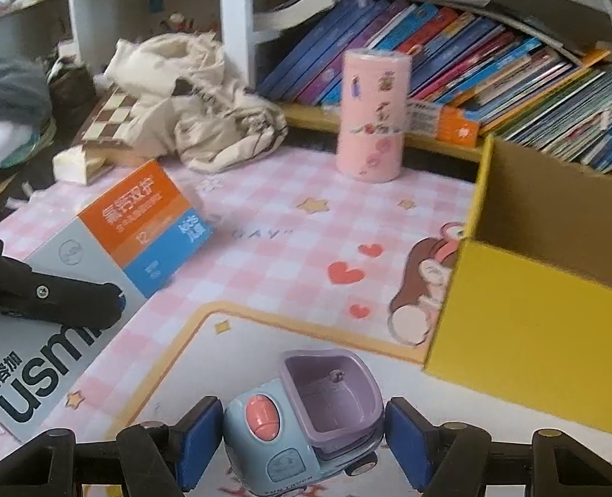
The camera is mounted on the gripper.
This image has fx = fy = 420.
Range to the mat @ (258, 346) (centimetres)?
Answer:
32.2 centimetres
From this vantage point, how far off is the box @ (588, 317) (centimetres)?
Answer:
21.5 centimetres
Determine whether point (302, 465) is positioned at a distance of less than 5 centimetres from the camera. True or false?
Answer:
False
Identify whichever of point (567, 11) and point (347, 253) lies farther from the camera.
Answer:
Point (567, 11)
